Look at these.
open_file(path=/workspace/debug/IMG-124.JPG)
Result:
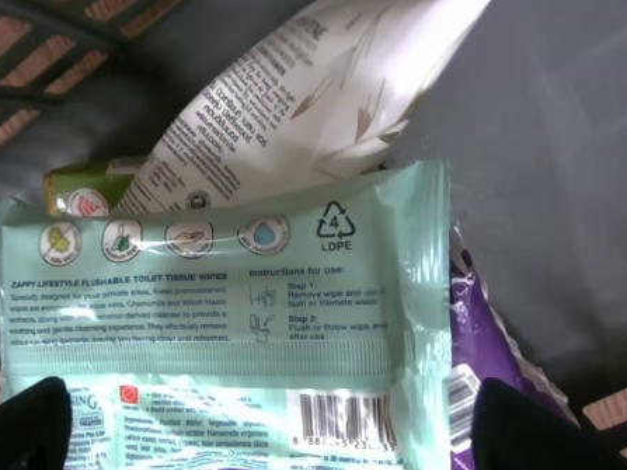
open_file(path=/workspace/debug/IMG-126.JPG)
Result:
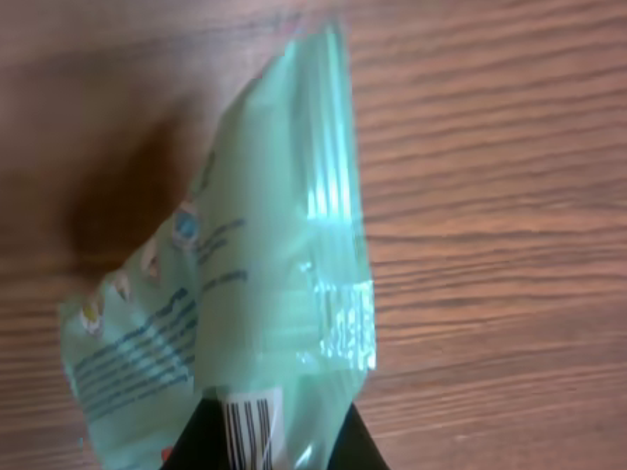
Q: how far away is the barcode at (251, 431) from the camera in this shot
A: Roughly 6.5 centimeters.
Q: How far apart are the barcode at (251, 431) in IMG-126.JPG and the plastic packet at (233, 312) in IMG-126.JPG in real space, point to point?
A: Roughly 1.8 centimeters.
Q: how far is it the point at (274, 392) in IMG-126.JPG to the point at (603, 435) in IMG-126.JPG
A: Roughly 26.9 centimeters.
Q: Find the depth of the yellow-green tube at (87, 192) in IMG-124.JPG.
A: Roughly 16.1 centimeters.
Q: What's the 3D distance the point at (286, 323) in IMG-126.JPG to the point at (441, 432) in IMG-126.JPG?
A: Roughly 18.9 centimeters.
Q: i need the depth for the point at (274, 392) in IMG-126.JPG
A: Roughly 6.8 centimeters.
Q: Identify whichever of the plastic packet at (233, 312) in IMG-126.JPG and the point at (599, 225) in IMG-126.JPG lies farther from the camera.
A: The point at (599, 225) in IMG-126.JPG.
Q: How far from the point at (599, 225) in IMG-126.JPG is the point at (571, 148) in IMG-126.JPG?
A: Roughly 4.2 centimeters.
